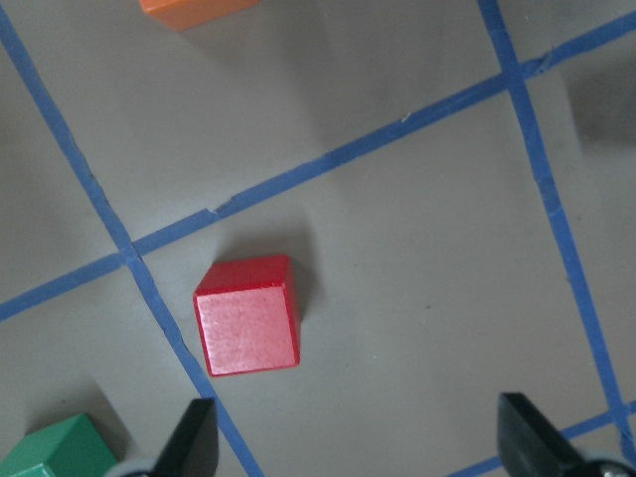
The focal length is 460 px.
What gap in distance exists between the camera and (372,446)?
0.312 metres

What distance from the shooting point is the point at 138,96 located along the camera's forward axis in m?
0.252

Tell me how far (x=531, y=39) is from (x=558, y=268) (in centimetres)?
13.5

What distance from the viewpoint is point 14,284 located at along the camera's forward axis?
27.6cm

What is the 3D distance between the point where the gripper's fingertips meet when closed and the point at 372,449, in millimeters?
176

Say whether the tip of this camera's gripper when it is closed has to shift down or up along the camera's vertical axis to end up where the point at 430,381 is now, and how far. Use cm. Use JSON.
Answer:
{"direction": "down", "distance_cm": 3.5}

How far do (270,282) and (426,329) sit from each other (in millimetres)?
114

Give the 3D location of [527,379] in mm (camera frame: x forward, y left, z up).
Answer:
(302, -136, -92)

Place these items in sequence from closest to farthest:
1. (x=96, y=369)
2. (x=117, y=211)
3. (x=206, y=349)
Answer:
(x=206, y=349), (x=117, y=211), (x=96, y=369)

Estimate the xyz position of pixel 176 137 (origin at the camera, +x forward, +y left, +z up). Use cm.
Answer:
(25.8, 8.0, 5.6)

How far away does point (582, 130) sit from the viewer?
0.863 feet

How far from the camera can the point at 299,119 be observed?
0.257 meters

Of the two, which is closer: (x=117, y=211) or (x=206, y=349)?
(x=206, y=349)

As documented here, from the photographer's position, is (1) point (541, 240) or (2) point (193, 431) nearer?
(2) point (193, 431)

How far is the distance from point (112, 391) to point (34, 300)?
0.074m

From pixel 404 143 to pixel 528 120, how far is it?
71 mm

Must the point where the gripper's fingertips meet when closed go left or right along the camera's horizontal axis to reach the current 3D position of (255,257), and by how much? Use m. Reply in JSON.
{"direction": "left", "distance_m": 0.050}

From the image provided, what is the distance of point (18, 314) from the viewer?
28.1 centimetres

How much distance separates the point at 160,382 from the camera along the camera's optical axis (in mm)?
295

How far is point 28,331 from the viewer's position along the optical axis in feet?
0.932

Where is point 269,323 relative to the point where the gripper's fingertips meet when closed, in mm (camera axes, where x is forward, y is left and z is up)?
(77, 38, 14)

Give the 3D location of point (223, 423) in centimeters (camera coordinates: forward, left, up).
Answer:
(30.4, 6.4, -12.2)

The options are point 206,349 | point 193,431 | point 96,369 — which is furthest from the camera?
point 96,369

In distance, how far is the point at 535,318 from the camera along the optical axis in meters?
0.292

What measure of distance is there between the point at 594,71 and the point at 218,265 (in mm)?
239

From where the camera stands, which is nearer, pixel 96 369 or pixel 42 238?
pixel 42 238

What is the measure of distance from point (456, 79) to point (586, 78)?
0.240ft
